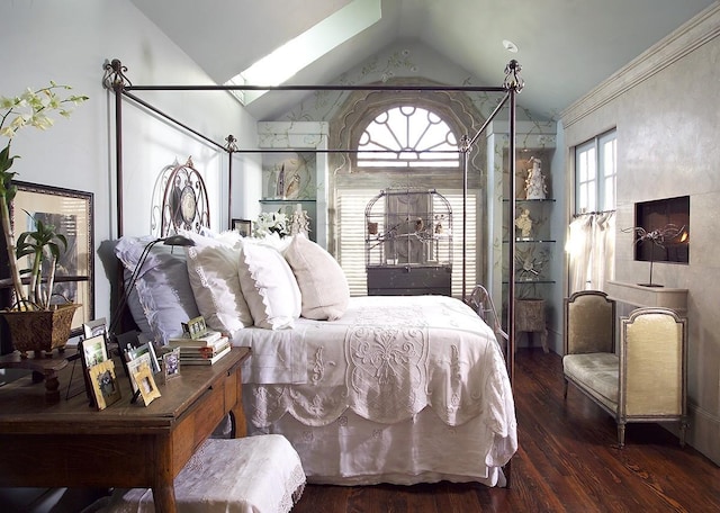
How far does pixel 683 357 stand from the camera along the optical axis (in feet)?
9.42

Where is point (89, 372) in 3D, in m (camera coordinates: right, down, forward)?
(-0.72, 0.31, 1.29)

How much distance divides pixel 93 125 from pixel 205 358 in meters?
1.24

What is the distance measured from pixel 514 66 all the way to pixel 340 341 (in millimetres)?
1644

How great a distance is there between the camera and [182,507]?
1429 mm

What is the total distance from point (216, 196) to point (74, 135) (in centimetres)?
195

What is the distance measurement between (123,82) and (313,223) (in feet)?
10.2

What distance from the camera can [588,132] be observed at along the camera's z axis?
4.45 m

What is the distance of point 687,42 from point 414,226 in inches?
118

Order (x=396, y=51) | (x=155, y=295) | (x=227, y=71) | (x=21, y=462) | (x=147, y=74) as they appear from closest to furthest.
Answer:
(x=21, y=462)
(x=155, y=295)
(x=147, y=74)
(x=227, y=71)
(x=396, y=51)

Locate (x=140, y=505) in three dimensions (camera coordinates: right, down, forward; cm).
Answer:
(-66, 74, 145)

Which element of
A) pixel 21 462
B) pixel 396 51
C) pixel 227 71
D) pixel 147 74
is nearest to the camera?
pixel 21 462

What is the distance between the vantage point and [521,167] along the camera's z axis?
5.39m

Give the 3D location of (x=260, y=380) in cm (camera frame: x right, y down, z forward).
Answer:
(-48, 60, 234)

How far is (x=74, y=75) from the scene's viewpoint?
6.76ft

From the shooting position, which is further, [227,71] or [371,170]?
[371,170]

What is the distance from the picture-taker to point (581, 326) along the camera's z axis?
146 inches

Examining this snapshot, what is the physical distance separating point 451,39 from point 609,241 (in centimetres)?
251

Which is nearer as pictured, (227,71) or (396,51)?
(227,71)

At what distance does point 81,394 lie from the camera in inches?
55.9

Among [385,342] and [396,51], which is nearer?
[385,342]

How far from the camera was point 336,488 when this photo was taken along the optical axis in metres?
2.42

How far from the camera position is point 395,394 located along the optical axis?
91.7 inches
